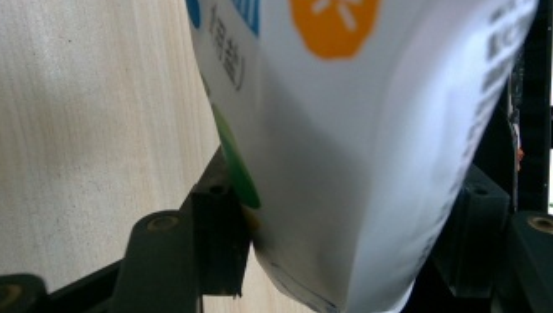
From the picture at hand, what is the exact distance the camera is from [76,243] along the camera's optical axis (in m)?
0.160

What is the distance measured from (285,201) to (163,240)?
23mm

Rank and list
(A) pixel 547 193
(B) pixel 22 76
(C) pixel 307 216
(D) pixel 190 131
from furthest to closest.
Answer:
(A) pixel 547 193 > (D) pixel 190 131 > (B) pixel 22 76 > (C) pixel 307 216

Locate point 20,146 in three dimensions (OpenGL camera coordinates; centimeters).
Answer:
(-9.5, 0.4, -14.1)

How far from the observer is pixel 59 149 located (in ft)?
0.499

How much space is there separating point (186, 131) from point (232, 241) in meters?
0.135

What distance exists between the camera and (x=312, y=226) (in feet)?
0.209

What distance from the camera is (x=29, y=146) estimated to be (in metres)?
0.143

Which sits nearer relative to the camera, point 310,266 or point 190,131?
point 310,266

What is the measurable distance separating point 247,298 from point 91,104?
0.525 feet

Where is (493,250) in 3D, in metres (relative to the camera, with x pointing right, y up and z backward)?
(0.045, -0.019, -0.073)

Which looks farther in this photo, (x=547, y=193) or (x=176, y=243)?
(x=547, y=193)

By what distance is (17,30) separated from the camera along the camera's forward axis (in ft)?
0.452

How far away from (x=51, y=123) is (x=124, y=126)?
3.1 cm

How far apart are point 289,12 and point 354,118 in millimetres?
16

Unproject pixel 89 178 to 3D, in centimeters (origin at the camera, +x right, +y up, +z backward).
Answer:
(-8.0, -0.9, -16.2)

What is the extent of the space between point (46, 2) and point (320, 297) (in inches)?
5.88

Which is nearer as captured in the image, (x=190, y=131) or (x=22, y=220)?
(x=22, y=220)

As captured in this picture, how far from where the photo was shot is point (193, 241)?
0.217 feet

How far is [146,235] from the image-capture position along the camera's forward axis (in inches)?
2.67

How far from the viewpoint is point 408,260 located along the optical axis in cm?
6.6

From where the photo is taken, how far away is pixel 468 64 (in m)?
0.041

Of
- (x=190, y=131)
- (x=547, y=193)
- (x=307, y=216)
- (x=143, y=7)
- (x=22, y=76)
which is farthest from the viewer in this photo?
(x=547, y=193)
